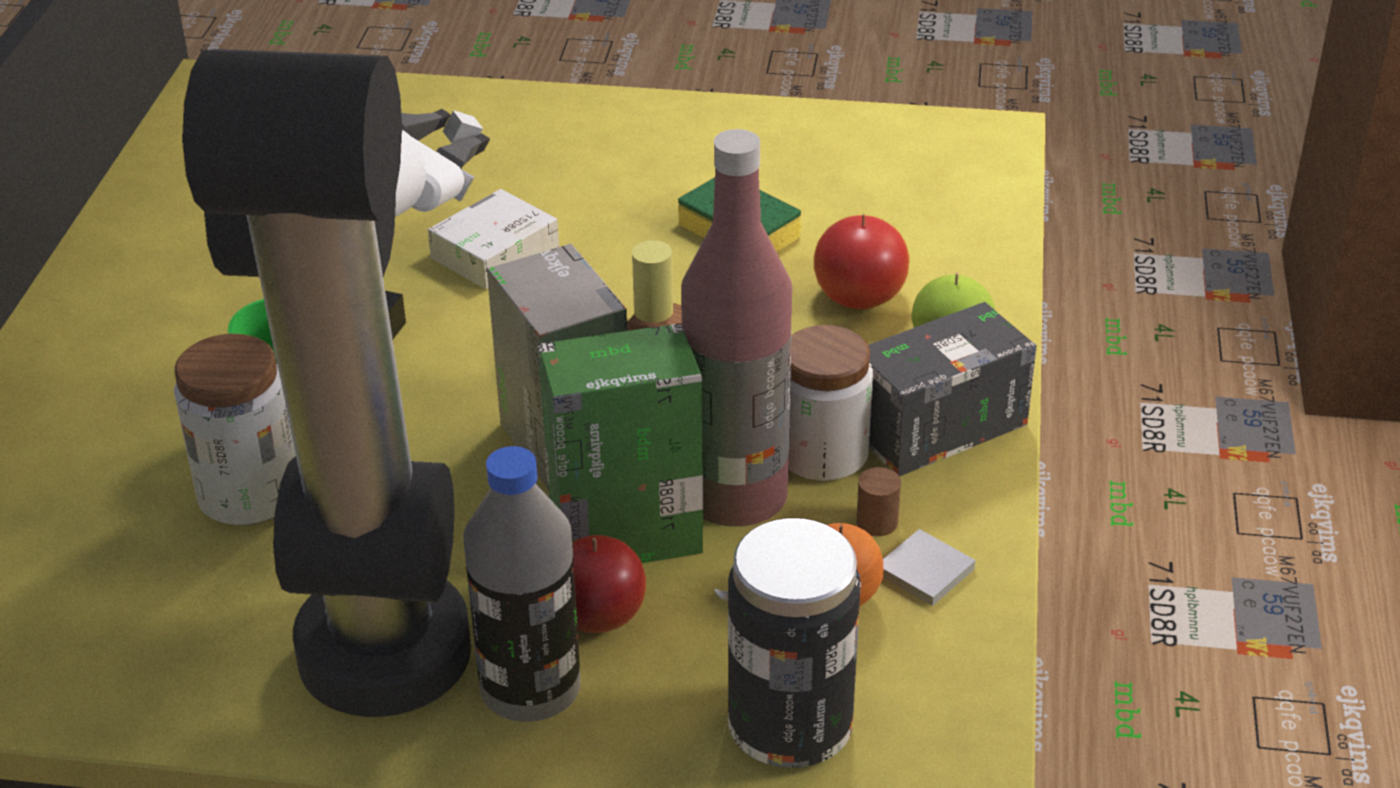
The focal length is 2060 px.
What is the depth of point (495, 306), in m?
1.50
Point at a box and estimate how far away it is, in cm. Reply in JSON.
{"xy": [948, 387], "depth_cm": 150.4}
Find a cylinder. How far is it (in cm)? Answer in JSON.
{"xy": [652, 281], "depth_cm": 149.5}
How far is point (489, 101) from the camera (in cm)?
196.6
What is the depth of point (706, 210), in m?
1.76
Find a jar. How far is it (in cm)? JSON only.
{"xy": [233, 426], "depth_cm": 143.3}
